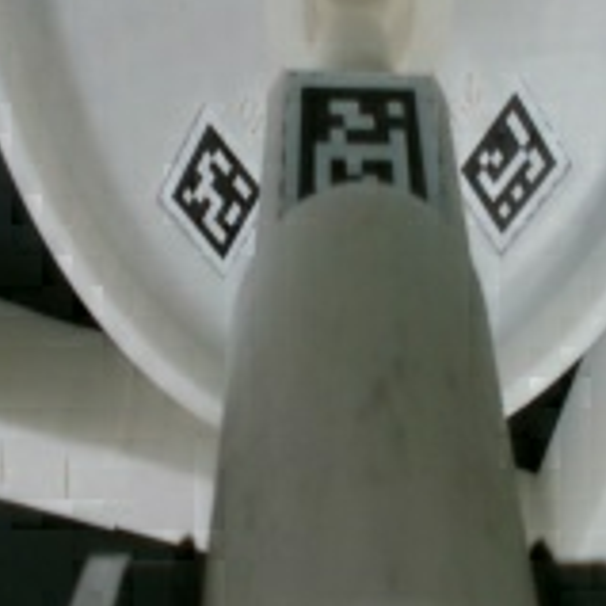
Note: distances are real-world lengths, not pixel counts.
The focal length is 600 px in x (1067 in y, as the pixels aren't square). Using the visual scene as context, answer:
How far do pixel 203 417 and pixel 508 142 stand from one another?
0.105 meters

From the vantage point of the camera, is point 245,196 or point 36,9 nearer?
point 36,9

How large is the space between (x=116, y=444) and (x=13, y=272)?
4.9 centimetres

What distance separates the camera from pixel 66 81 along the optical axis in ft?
0.558

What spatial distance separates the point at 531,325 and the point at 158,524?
123 millimetres

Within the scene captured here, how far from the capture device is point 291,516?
68 millimetres

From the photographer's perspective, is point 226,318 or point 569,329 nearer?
point 569,329

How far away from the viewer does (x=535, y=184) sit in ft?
0.569

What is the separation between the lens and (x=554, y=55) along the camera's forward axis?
0.161 meters

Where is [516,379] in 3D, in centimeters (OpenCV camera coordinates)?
(6.6, 1.3, 18.3)

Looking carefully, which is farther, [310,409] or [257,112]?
[257,112]

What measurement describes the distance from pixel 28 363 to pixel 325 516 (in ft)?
0.518

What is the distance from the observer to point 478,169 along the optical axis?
17.3 cm

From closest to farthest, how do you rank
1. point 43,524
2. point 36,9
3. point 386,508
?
point 386,508, point 36,9, point 43,524

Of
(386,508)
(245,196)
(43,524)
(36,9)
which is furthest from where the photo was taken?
(43,524)

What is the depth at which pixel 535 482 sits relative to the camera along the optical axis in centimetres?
21.9

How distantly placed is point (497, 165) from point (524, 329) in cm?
3.1

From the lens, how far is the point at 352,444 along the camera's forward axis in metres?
0.070

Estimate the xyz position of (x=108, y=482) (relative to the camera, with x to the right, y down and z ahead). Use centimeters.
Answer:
(-6.1, 3.2, 19.2)

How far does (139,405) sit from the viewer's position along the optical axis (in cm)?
19.7

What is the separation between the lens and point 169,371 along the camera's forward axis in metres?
0.190

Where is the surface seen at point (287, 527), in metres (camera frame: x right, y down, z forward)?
(-0.002, 0.014, 0.068)

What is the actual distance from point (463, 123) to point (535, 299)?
39 mm
